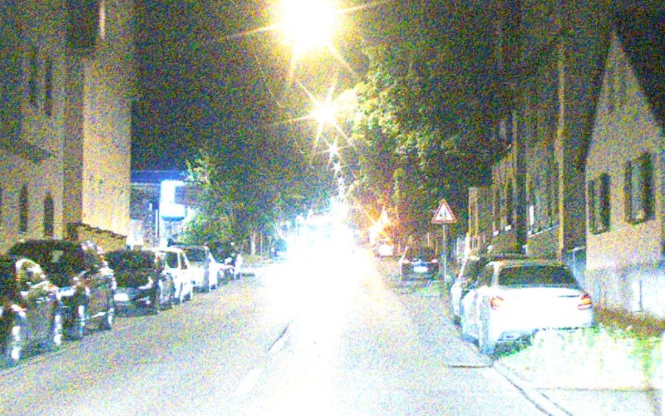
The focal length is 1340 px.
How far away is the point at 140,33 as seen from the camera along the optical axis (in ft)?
171

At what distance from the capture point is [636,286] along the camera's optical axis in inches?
1150

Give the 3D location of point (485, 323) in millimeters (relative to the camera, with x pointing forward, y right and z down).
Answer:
(21483, 2456, 1767)

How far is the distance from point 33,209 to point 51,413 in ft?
76.7

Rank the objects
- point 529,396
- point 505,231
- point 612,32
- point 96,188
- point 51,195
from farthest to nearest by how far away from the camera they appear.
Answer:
point 505,231
point 96,188
point 51,195
point 612,32
point 529,396

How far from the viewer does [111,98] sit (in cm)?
4807

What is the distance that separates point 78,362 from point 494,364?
6028 millimetres

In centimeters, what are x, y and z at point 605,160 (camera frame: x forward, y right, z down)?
(3308, 678, -113)

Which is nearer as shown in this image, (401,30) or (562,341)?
(562,341)

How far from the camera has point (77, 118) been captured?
143 ft

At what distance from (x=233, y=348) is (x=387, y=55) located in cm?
2192

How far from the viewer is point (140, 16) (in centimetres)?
5220

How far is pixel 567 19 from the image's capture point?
39.0 m

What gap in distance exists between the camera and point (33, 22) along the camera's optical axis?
3457 centimetres

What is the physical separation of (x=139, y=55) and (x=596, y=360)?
38477 millimetres

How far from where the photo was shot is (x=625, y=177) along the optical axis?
30.6m

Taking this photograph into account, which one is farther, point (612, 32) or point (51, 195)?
point (51, 195)

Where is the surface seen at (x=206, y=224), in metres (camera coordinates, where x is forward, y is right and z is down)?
(71.63, -6.67, 0.82)

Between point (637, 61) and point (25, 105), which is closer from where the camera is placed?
point (637, 61)

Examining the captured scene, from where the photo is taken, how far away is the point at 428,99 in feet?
137

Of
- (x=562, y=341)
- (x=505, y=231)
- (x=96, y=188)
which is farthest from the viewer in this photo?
(x=505, y=231)

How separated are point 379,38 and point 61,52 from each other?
11.7 m

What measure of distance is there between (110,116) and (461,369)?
31.5 m
